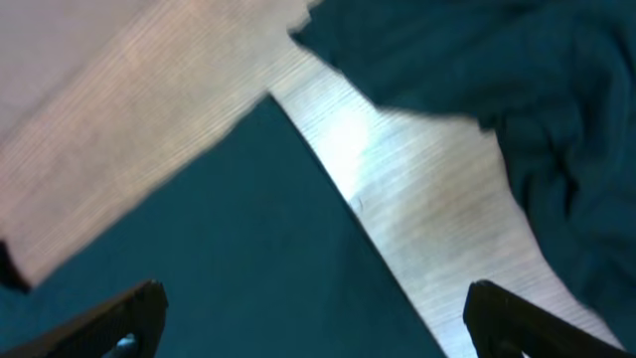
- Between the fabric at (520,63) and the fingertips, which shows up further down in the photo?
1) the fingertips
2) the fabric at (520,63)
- 1
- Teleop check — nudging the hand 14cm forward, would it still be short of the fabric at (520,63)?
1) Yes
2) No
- 1
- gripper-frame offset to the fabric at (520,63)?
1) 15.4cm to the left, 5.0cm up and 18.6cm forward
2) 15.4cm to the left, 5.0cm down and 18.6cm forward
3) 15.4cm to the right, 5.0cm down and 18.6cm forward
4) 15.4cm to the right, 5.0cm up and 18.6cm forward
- 4
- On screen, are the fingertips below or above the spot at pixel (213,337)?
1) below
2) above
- 2
